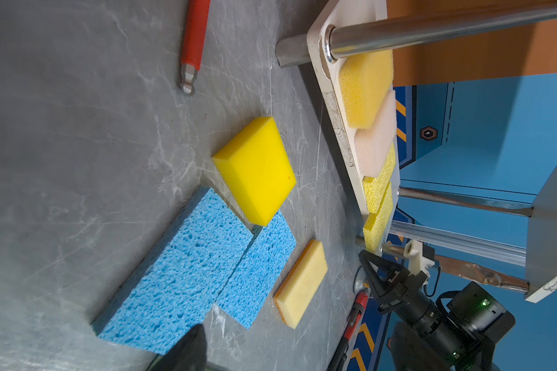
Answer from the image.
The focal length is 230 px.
Q1. Dragging both straight at the camera, does the bright yellow sponge @ (x=374, y=184) reach it before the yellow foam sponge @ (x=251, y=162)? Answer in JSON.
A1. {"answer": "no"}

Q2. After turning the image 90 degrees counterclockwise, is the bright yellow sponge @ (x=374, y=184) below or above the yellow foam sponge @ (x=251, y=162)? Answer in JSON.
A2. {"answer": "above"}

Q3. A stop to keep the yellow foam sponge @ (x=251, y=162) from being shoved away by the gripper should go on which side of the yellow foam sponge @ (x=251, y=162), left or right, in the camera's view? Answer in JSON.
A3. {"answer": "left"}

Q4. Were the bright yellow sponge @ (x=374, y=184) exchanged with an item placed at the very middle of the picture, in which direction, right or left, would the item be carried? Answer in JSON.
A4. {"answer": "right"}

